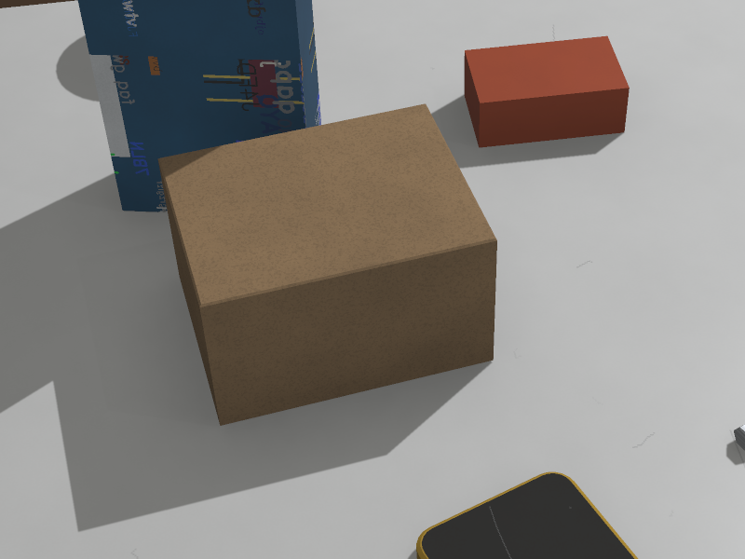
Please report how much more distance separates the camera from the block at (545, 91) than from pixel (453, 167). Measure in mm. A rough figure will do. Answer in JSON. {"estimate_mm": 104}
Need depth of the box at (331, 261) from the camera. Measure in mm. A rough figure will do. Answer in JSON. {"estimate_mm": 540}
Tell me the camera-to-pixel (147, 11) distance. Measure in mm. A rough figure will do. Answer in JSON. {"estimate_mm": 589}
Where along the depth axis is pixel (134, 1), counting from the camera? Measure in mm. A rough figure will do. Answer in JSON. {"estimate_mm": 586}
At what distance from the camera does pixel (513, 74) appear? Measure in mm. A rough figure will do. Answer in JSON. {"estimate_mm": 692}
